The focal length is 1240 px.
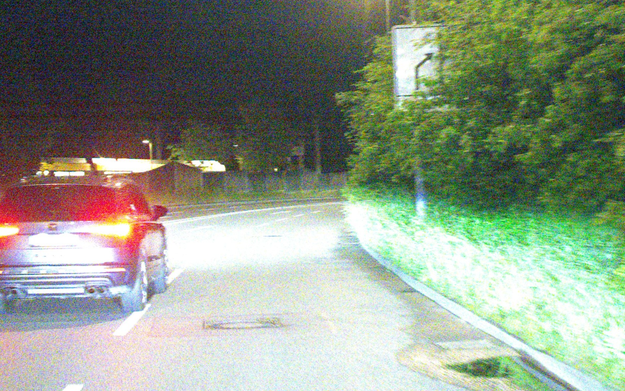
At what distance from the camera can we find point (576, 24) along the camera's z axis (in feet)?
40.4

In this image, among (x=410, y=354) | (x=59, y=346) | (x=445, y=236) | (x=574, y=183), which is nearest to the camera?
(x=410, y=354)

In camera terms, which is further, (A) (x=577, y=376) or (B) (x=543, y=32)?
(B) (x=543, y=32)

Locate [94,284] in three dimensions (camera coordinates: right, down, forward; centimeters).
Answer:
(-226, 92, 1287)

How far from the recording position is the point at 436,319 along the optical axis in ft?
43.3

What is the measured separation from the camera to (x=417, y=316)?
44.4ft

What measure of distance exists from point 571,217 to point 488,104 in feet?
9.54

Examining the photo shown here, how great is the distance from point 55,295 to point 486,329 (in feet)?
14.9

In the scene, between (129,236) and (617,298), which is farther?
(129,236)

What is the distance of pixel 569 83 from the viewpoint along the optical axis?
14031 millimetres

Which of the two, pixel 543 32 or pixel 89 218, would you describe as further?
pixel 543 32

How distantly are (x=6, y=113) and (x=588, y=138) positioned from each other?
147 ft

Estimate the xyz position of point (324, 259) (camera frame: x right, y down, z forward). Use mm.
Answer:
(236, 1202, 23536)

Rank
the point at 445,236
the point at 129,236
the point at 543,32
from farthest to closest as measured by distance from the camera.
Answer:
1. the point at 445,236
2. the point at 543,32
3. the point at 129,236

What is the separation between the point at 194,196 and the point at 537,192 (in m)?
59.7

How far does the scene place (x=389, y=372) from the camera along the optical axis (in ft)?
32.3

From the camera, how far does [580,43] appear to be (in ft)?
43.8

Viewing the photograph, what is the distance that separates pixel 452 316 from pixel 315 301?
98.1 inches

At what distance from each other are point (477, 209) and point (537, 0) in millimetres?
3189

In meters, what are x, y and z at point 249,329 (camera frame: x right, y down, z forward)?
(-0.64, 1.36, 12.70)

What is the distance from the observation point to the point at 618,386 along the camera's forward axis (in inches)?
311

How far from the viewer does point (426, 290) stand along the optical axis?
53.2 ft

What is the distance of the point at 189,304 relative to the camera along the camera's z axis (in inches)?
600
